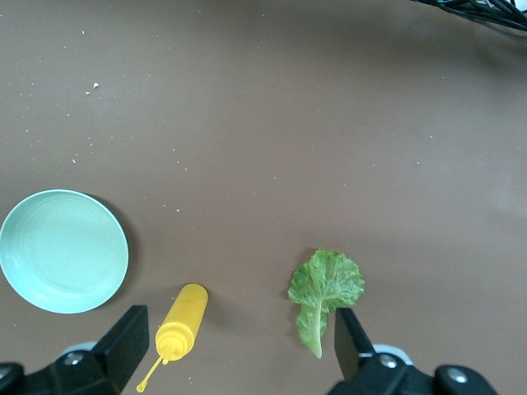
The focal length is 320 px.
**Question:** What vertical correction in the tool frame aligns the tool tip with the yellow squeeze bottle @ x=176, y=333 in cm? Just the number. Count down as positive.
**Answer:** 12.9

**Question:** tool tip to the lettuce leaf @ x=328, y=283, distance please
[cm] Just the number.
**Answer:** 37.7

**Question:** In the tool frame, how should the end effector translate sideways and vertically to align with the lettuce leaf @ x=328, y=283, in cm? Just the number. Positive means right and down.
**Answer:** (11.5, 11.7)

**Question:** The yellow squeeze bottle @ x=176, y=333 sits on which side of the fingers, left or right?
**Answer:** left

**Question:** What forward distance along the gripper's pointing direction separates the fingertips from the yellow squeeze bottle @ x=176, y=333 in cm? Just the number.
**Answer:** 20.8

